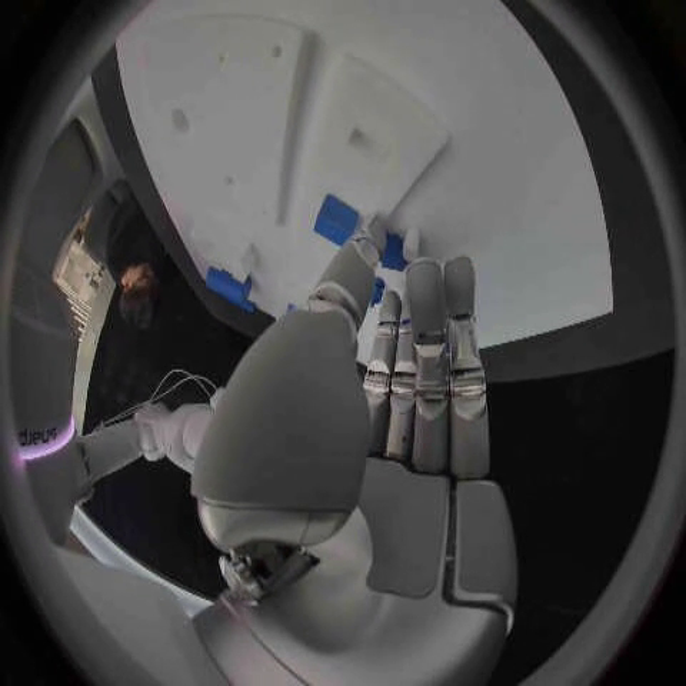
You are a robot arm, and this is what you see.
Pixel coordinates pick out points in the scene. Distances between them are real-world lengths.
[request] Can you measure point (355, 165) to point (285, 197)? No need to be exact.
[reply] It comes to 6 centimetres.
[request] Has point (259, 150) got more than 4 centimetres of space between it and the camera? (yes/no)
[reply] yes
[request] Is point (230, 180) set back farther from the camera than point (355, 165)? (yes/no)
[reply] yes
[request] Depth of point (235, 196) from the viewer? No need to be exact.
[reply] Looks like 12 centimetres.
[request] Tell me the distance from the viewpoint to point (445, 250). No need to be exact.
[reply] 11 centimetres, roughly.
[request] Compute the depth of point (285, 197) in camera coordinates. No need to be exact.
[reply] It's roughly 11 centimetres from the lens.
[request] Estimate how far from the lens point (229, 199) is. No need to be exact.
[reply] Estimated at 12 centimetres.
